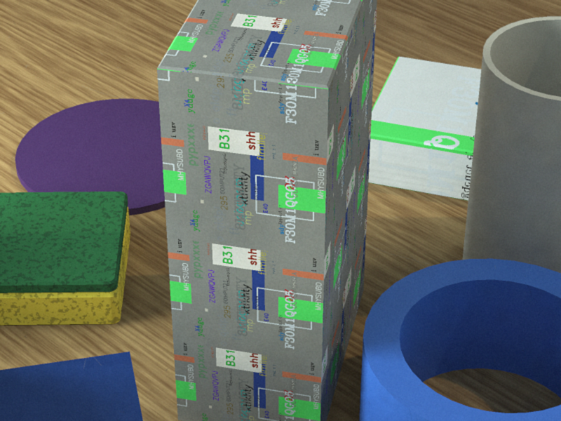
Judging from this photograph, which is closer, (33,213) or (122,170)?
(33,213)

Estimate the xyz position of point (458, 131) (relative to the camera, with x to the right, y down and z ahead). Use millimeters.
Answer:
(87, -39, 678)

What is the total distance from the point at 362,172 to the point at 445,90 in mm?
158

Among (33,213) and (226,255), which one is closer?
(226,255)

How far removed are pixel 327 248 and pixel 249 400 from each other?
0.08 m

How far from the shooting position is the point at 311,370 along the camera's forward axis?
52.5 centimetres

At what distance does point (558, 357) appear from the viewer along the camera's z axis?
560 mm

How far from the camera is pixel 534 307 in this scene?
556 millimetres

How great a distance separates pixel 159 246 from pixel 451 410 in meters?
0.20

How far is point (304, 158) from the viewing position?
18.46 inches

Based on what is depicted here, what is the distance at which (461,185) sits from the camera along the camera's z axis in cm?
67.6

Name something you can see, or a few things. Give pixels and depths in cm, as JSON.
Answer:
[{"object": "coaster", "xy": [97, 152], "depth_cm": 70.8}]

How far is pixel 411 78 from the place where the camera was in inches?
28.28

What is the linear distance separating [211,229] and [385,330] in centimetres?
8.3

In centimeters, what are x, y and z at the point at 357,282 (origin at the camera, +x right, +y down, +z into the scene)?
(3.3, 3.1, 59.7)

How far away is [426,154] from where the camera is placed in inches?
26.47

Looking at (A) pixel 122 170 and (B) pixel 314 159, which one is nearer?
(B) pixel 314 159

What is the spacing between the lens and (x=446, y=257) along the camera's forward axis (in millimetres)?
645
